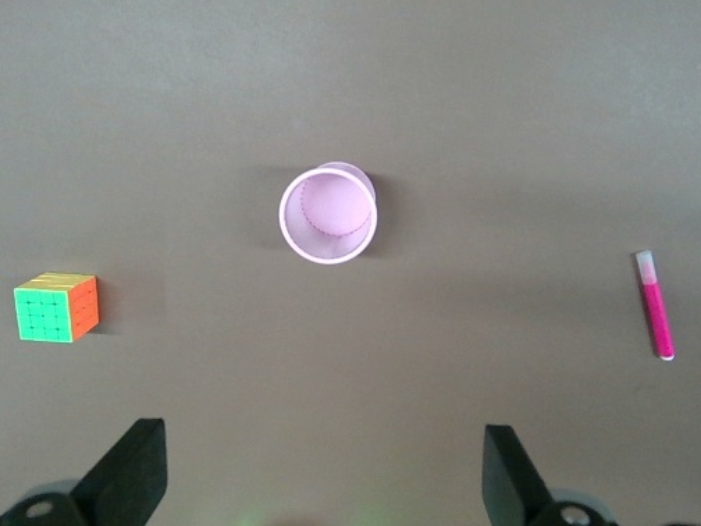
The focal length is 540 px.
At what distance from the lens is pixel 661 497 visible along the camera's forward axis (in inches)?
25.90

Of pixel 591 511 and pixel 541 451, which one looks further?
pixel 541 451

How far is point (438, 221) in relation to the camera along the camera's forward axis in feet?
1.92

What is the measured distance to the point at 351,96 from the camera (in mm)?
558

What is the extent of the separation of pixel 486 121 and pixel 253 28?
0.26 metres

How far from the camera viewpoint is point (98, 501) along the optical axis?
11.6cm

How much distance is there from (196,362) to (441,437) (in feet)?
1.01

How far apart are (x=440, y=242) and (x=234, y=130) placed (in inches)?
9.97

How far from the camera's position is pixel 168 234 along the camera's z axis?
610mm

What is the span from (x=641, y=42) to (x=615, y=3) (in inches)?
1.85

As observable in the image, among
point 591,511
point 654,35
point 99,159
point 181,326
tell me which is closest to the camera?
point 591,511

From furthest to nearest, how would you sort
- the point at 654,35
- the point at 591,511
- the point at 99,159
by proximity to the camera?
the point at 99,159 → the point at 654,35 → the point at 591,511

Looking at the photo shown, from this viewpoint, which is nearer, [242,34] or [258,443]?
[242,34]

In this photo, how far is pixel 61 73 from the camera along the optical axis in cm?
57.0

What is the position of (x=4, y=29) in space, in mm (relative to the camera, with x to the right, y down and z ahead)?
(-363, -245, 562)

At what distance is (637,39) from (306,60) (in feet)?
1.09

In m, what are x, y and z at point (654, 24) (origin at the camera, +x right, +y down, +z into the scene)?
(0.301, -0.236, 0.521)

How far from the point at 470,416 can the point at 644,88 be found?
1.338 ft

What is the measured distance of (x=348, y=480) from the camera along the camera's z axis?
0.68 meters

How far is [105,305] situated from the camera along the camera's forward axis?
0.64 metres

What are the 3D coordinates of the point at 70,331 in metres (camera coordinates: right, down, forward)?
(-0.304, 0.075, 0.588)

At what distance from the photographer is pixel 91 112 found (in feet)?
1.90

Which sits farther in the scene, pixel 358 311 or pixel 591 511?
pixel 358 311
